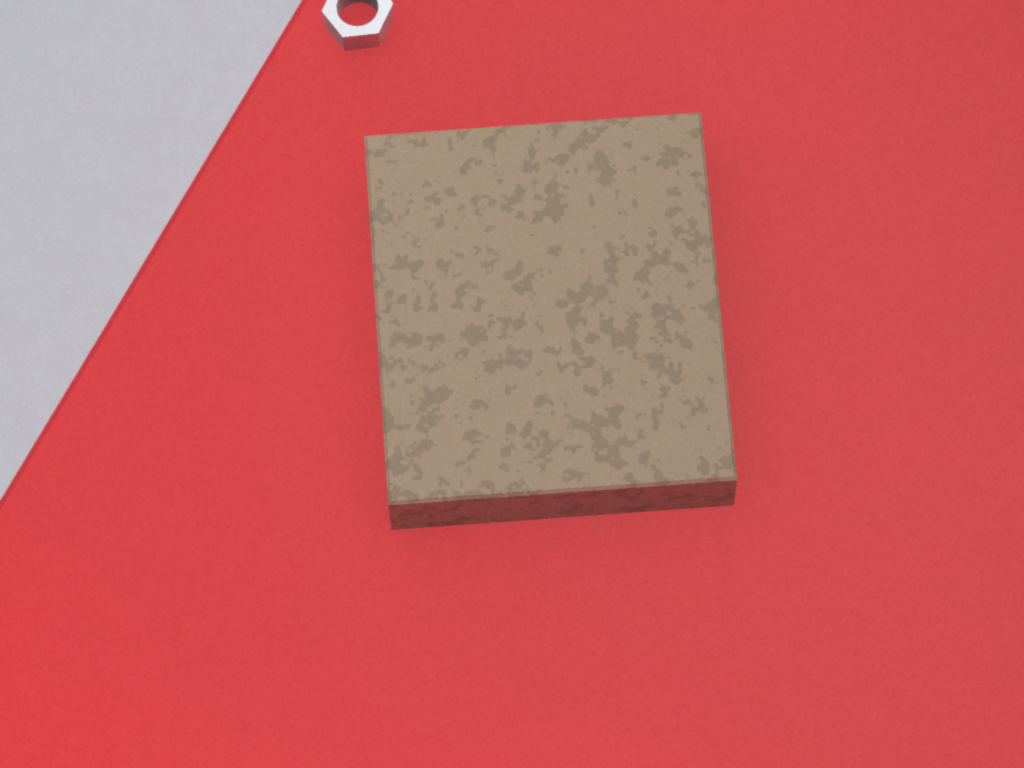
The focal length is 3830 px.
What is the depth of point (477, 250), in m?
0.953
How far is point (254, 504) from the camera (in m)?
0.952
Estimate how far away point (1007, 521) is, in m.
0.948
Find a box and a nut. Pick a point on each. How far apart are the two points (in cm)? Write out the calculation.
Box: at (548, 322), depth ≈ 94.6 cm
Nut: at (358, 33), depth ≈ 98.7 cm
Gap in the image plane ≈ 9.0 cm
Depth gap = 98.7 − 94.6 = 4.1 cm
Distance = √(gap in the image plane² + depth gap²) = √(9.0² + 4.1²) = 9.9 cm
